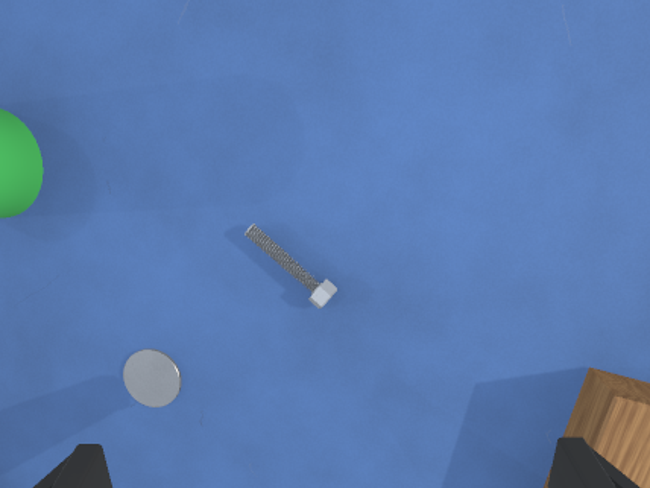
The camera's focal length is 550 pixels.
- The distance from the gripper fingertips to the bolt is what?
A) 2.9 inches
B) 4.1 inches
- B
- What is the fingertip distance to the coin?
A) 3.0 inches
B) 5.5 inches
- B
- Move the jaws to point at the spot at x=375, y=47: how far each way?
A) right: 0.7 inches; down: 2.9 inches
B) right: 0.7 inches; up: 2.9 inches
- B
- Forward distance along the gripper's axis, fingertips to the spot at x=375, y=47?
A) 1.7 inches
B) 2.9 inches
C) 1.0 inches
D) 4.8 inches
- D
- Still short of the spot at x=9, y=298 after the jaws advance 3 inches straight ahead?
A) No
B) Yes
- B
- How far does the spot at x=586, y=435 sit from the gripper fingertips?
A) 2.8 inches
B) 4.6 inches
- B
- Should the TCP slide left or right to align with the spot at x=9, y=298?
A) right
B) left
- B
